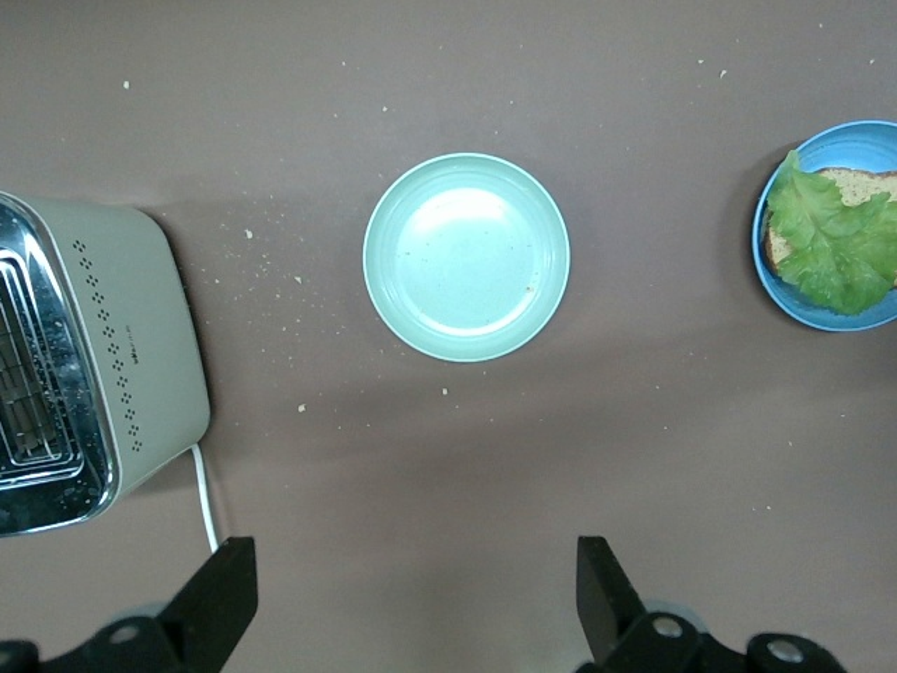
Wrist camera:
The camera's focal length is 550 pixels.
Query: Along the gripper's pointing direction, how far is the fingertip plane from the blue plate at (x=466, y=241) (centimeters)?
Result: 38.3 cm
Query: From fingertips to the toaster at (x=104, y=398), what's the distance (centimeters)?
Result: 33.6 cm
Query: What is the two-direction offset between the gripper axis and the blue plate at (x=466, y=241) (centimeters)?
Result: right by 2.3 cm; up by 12.8 cm
